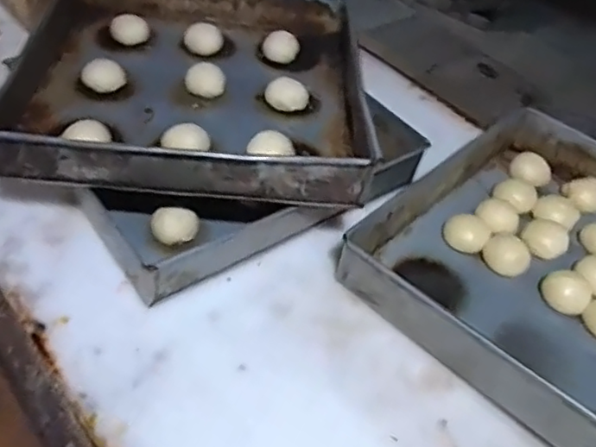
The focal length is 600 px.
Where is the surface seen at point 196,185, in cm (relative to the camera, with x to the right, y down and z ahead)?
(-10.9, -4.1, 63.3)

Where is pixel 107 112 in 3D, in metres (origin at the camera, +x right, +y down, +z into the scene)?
(-0.243, -0.141, 0.745)

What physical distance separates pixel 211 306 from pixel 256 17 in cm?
47.5

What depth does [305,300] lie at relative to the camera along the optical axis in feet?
2.181

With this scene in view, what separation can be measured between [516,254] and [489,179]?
157 mm

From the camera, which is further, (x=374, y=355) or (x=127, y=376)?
(x=374, y=355)

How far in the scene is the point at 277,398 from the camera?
59.2 centimetres

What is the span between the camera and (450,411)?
1.981 feet

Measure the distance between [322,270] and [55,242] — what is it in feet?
0.990

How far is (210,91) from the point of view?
761mm

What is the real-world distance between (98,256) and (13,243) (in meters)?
0.098

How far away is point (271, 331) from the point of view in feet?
2.076

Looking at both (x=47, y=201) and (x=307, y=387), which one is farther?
(x=47, y=201)

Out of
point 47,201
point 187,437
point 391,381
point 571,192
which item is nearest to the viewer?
point 187,437

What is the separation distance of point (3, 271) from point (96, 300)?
4.34 inches

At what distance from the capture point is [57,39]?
0.822 m

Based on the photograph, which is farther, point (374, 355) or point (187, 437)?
point (374, 355)

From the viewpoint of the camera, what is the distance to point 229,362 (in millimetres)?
601

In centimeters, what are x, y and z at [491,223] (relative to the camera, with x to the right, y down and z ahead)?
(23.5, -0.1, 76.5)

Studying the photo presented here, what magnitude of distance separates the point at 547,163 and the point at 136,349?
60.5cm

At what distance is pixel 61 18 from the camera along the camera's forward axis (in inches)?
32.12

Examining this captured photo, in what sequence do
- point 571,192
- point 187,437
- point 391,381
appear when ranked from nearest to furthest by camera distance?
point 187,437
point 391,381
point 571,192

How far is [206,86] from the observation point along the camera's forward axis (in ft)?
2.481
